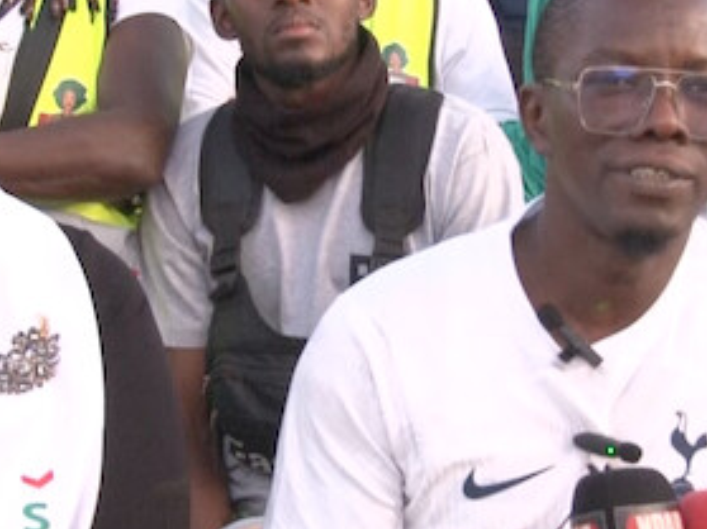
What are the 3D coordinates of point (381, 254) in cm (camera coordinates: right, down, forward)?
(6, -2, 459)

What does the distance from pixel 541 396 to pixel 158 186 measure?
1.77 meters

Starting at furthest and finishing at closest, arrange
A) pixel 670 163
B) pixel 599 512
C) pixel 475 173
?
pixel 475 173 > pixel 670 163 > pixel 599 512

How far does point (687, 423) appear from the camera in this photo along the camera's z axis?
3398mm

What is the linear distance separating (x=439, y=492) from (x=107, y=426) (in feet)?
2.07

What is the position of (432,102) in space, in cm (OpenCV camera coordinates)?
(18, -37, 481)

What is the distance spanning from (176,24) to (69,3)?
0.89 ft

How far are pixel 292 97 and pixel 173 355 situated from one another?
0.65m

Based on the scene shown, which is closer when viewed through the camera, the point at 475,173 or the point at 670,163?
the point at 670,163

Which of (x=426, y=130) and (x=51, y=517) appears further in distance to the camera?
(x=426, y=130)

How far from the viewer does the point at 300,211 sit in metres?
4.74

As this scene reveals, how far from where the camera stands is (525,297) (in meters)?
3.49

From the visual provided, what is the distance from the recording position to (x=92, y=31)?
5.18 metres

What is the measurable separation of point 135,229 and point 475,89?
1052 millimetres

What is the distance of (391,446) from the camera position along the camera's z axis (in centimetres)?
342

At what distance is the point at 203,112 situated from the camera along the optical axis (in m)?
5.08

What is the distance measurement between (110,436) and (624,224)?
0.98 metres

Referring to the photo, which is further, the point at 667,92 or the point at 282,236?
the point at 282,236

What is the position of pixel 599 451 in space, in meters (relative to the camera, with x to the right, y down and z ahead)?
(0.39, 0.30, 3.34)

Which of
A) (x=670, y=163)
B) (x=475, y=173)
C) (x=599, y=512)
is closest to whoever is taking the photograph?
(x=599, y=512)

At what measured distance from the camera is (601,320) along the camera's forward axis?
11.4 feet

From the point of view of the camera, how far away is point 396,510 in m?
3.43

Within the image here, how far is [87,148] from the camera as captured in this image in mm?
4764
